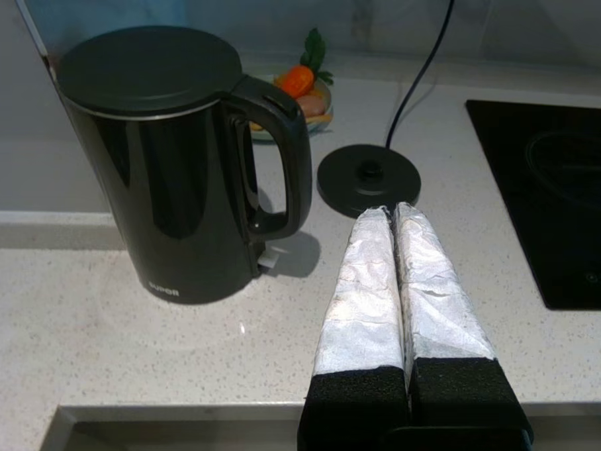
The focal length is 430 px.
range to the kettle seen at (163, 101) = 288 millimetres.
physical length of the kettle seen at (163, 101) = 250 millimetres.
